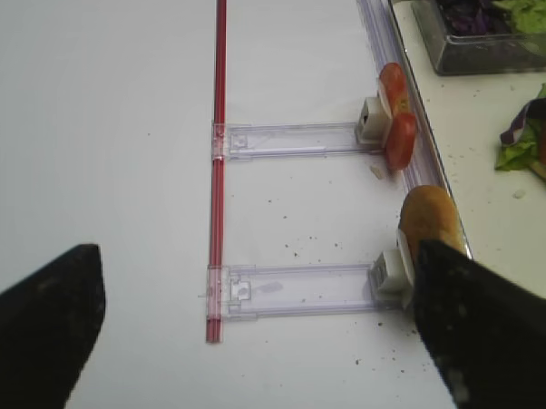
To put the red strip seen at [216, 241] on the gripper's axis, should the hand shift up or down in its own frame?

For pointing at the red strip seen at [216, 241], the required vertical shift in the tool frame is down.

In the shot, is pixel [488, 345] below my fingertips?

Yes.

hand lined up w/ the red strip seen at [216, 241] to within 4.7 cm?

no

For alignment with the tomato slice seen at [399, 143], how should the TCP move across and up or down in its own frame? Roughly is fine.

To center the tomato slice seen at [399, 143] on the tool axis, the gripper moves 11 cm to the right and 4 cm down.

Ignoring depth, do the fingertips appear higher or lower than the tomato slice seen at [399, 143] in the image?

The fingertips are lower in the image.

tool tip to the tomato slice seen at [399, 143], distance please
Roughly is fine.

Straight-line range from the fingertips to the tomato slice seen at [399, 143]: 25 cm.

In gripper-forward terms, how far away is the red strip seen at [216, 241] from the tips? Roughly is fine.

The forward distance from the fingertips along the tool axis to the red strip seen at [216, 241] is 21 cm.

